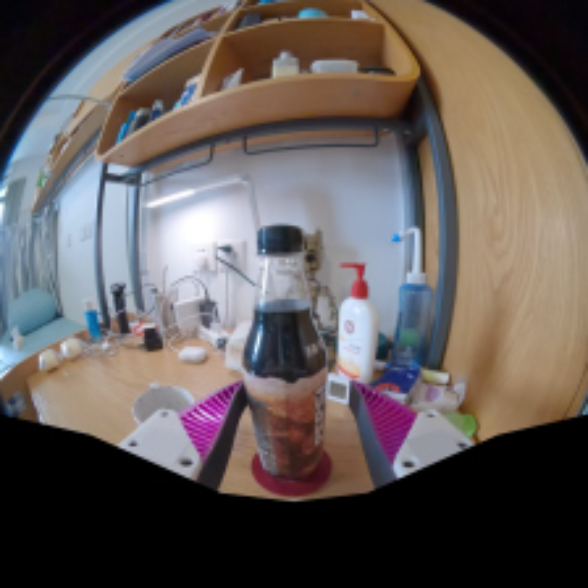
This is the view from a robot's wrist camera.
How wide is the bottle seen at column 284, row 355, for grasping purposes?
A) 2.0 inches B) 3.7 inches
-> A) 2.0 inches
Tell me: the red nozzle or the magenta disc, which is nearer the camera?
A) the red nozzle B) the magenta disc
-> B) the magenta disc
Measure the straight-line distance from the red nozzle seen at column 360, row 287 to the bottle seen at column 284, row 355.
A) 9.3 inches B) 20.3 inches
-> A) 9.3 inches
